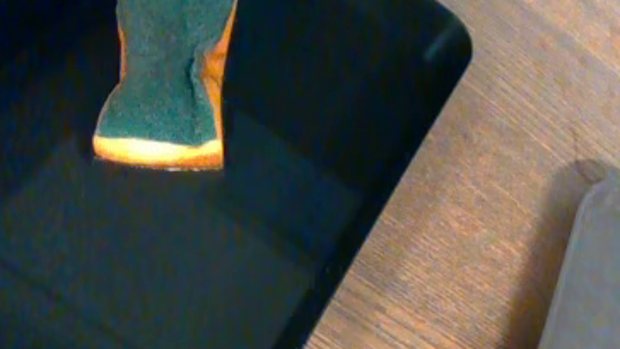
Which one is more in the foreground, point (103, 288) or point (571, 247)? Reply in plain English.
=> That would be point (103, 288).
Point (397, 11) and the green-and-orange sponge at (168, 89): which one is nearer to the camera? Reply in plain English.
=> That would be the green-and-orange sponge at (168, 89).
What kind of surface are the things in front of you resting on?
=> They are resting on a brown surface with a wood-grain look.
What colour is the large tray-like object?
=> Black or very dark
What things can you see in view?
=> A sponge, a dark tray and part of a grey object
